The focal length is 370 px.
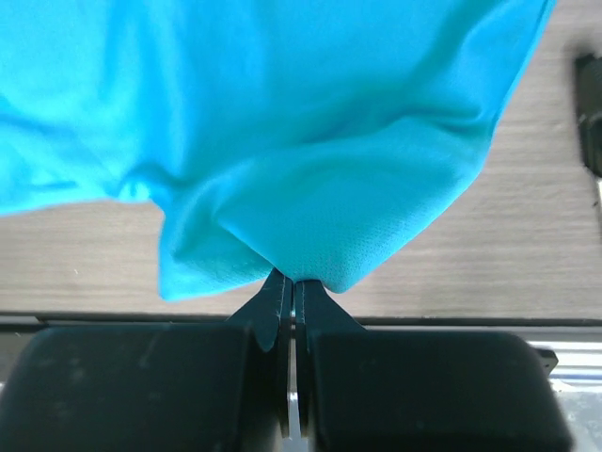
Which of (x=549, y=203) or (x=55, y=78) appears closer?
(x=55, y=78)

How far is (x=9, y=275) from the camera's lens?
32.0cm

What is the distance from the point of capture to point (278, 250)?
143mm

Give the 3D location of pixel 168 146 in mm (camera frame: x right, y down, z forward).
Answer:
(-80, -47, 220)

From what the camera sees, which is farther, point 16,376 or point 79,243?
point 79,243

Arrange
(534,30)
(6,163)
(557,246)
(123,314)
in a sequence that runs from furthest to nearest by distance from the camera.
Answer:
(123,314) > (557,246) > (6,163) > (534,30)

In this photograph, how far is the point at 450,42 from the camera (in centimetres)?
17.7

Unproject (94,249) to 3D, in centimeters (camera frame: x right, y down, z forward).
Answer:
(-16.7, 1.9, 29.3)

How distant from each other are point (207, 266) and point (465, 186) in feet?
0.46

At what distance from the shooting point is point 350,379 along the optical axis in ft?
0.11

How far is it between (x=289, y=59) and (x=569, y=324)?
0.33m

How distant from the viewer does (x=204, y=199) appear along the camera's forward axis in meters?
0.20

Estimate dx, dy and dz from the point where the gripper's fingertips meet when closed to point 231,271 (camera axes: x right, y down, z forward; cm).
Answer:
(-3.0, 0.4, 2.3)

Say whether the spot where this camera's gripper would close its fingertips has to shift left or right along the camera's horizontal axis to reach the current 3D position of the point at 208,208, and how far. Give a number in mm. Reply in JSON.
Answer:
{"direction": "left", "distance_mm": 49}

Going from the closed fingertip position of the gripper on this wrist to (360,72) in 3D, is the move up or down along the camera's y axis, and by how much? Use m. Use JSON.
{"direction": "up", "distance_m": 0.097}

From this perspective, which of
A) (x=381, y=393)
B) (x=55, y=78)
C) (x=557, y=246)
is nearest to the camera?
(x=381, y=393)

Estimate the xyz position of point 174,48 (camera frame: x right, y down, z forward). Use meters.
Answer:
(-0.066, -0.092, 0.189)

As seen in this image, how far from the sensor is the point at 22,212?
27.1 centimetres

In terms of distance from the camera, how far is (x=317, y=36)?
0.599ft

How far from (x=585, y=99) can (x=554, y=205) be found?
0.270ft

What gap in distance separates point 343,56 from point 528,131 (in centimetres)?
11.7

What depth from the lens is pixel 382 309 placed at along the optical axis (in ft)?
1.07

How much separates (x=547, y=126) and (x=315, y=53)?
14.0 cm

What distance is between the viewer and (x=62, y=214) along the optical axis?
0.27m

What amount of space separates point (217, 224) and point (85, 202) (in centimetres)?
13.4

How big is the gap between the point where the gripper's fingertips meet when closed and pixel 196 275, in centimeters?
6.2
